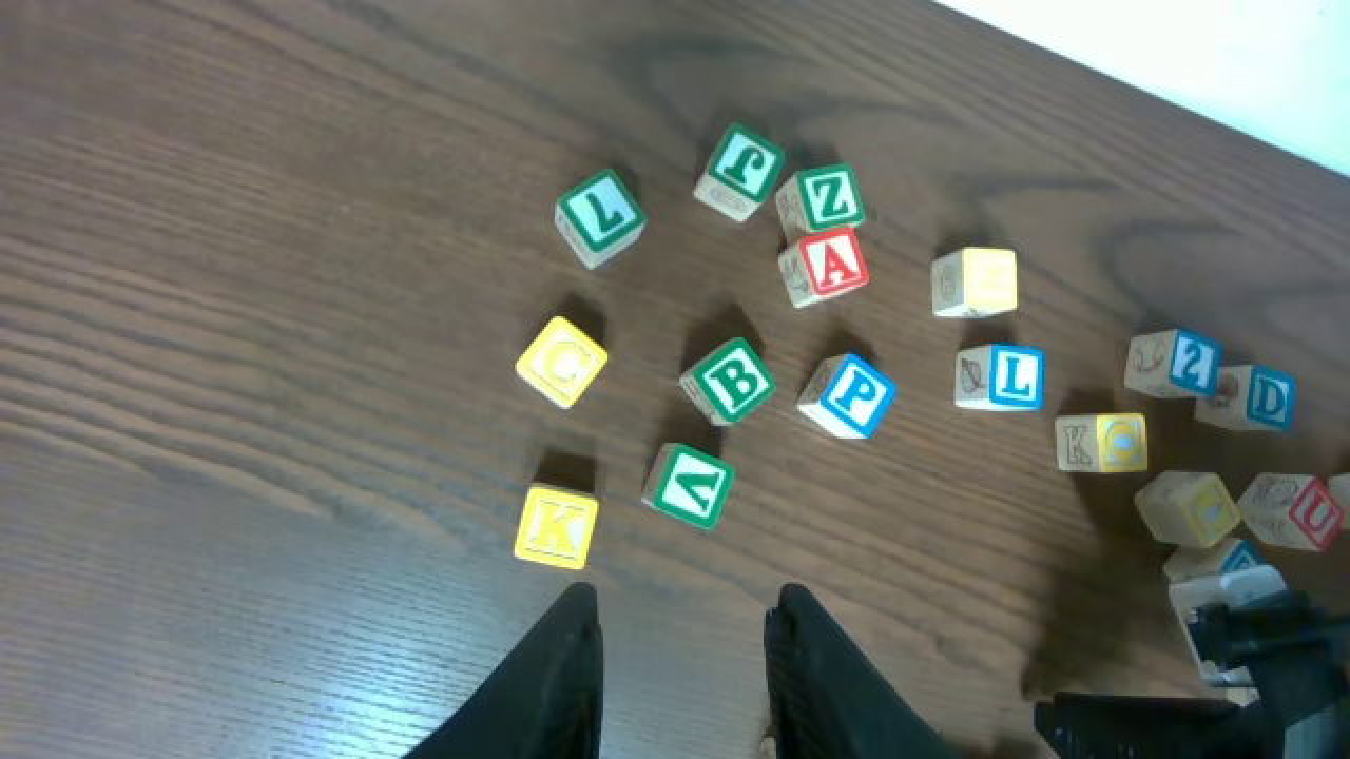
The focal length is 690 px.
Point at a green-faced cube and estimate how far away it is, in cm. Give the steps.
Position in the image: (598, 213)
Edges: (567, 239), (632, 196)
Span in pixels = sqrt((632 - 567)^2 + (239 - 196)^2) = 78 px
Actual span ≈ 3.5 cm
Distance from the camera = focal length * actual span / span in pixels = 690 * 3.5 / 78 = 31.0 cm
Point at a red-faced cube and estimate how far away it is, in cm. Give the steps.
Position in the image: (823, 264)
Edges: (785, 278), (861, 252)
Span in pixels = sqrt((861 - 785)^2 + (278 - 252)^2) = 80 px
Actual span ≈ 3.8 cm
Distance from the camera = focal length * actual span / span in pixels = 690 * 3.8 / 80 = 32.8 cm
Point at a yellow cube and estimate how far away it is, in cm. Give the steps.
Position in the image: (560, 365)
Edges: (533, 340), (589, 385)
Span in pixels = sqrt((589 - 533)^2 + (385 - 340)^2) = 72 px
Actual span ≈ 3.1 cm
Distance from the camera = focal length * actual span / span in pixels = 690 * 3.1 / 72 = 29.7 cm
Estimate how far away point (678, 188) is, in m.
0.345
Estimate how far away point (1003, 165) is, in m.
0.386
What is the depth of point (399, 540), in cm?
30.5
